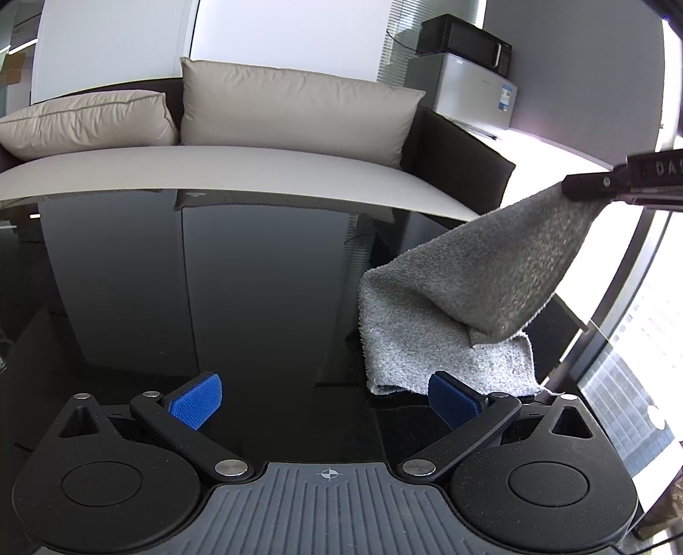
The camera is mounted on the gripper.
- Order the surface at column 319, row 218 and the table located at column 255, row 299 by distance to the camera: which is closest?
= table located at column 255, row 299
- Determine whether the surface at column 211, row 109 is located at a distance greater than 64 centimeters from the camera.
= yes
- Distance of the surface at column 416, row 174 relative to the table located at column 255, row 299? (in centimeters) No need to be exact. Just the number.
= 127
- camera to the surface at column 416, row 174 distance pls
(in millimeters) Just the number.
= 1322
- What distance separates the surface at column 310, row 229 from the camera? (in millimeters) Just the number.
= 424
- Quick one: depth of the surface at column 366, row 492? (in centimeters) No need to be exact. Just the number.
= 5
